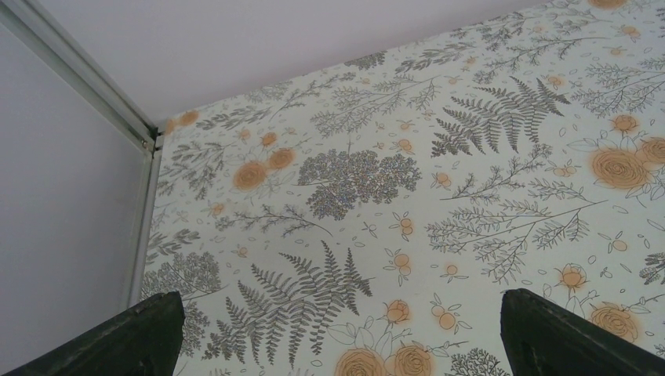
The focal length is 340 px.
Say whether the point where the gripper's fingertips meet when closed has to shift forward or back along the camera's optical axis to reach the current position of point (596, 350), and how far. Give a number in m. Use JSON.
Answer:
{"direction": "back", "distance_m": 0.035}

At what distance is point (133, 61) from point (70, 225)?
21.9 centimetres

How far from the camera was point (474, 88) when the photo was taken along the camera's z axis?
39.1cm

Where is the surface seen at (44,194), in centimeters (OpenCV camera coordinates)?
(-28.4, 0.8, 32.9)

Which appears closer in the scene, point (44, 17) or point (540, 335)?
point (540, 335)

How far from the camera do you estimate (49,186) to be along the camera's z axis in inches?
13.25

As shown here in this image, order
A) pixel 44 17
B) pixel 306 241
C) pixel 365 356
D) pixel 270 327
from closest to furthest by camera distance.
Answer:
pixel 365 356 < pixel 270 327 < pixel 306 241 < pixel 44 17

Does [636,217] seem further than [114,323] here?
Yes

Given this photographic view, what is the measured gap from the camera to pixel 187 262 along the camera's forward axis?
1.142 ft

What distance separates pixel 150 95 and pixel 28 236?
243mm

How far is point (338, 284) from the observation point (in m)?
0.30

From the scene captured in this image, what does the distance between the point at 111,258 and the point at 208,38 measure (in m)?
0.29

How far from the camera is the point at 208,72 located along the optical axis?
0.46 m

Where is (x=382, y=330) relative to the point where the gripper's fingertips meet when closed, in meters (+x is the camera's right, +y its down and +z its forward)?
(0.037, 0.082, 0.177)

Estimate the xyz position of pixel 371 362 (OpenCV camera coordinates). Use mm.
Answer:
(29, 136, 262)

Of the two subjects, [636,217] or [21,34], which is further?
[21,34]

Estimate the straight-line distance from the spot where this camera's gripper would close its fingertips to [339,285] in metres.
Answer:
0.21

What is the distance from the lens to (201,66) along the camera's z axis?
0.45 metres

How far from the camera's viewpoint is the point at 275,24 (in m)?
0.43

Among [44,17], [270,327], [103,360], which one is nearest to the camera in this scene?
[103,360]

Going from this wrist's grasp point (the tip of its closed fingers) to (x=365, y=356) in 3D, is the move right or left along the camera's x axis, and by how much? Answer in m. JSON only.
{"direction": "right", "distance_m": 0.023}

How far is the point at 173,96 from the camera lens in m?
0.48

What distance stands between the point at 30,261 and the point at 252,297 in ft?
0.65

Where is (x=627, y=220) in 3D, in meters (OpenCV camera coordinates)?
(0.242, 0.028, 0.277)

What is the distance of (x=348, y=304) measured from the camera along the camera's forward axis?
29.0 centimetres

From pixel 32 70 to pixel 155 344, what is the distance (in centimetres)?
41.9

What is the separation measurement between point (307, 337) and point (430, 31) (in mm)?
416
